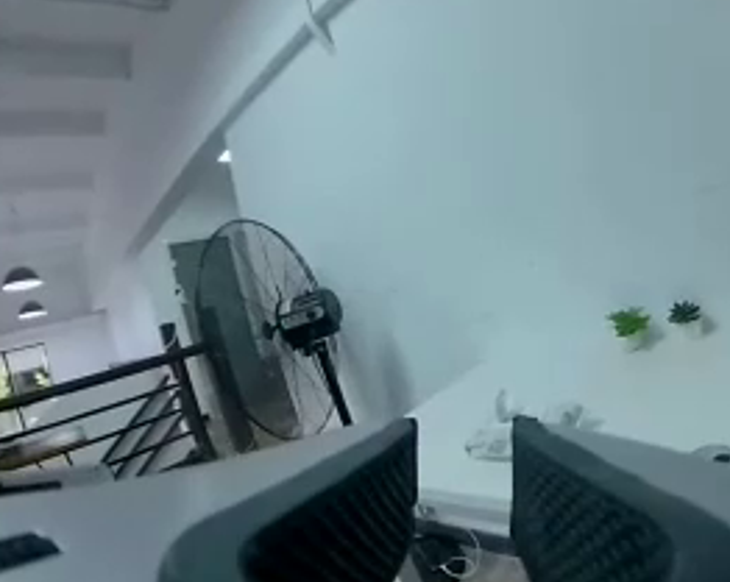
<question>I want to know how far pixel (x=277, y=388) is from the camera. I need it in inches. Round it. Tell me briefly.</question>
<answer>In camera coordinates, pixel (x=277, y=388) has a depth of 100 in.</answer>
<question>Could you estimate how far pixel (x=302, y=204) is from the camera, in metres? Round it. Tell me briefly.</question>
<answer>The camera is separated from pixel (x=302, y=204) by 1.75 m.</answer>
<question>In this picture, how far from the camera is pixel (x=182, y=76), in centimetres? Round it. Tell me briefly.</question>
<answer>The distance from the camera to pixel (x=182, y=76) is 243 cm.</answer>
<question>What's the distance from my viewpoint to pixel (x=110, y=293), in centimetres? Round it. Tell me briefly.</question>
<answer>The depth of pixel (x=110, y=293) is 525 cm.</answer>
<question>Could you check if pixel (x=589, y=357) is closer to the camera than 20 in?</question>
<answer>No</answer>
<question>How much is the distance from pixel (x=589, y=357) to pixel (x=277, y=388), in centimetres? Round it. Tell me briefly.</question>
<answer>The Euclidean distance from pixel (x=589, y=357) to pixel (x=277, y=388) measures 196 cm.</answer>
